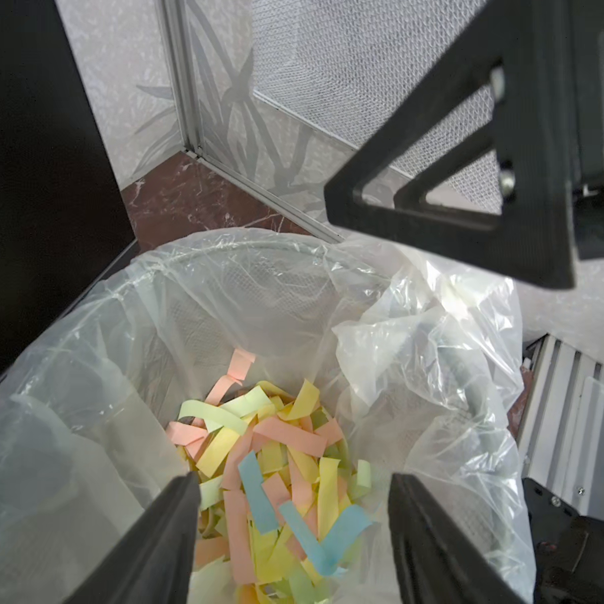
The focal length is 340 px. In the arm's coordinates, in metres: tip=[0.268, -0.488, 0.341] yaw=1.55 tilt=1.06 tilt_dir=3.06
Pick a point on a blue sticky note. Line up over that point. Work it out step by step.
Blue sticky note: at (249, 470)
Where the gripper would land: (265, 527)
Gap right in the picture ≈ -0.017 m
Gap up in the picture ≈ 0.043 m
Picture right, in the arm's axes = (cos(yaw), sin(yaw)) = (cos(1.55), sin(1.55)) = (0.021, 1.000)
Picture up, in the arm's axes = (-sin(yaw), cos(yaw)) = (-1.000, 0.021)
Move = gap right × picture right + gap up × picture up = -0.017 × (0.021, 1.000) + 0.043 × (-1.000, 0.021) = (-0.043, -0.016) m
Goal = tip + move = (0.268, -0.488) + (-0.043, -0.016) = (0.225, -0.504) m
Distance to move = √((-0.043)² + (-0.016)²) = 0.046 m
Lined up before the move (within 0.02 m)? 0.046 ≥ 0.02, so no
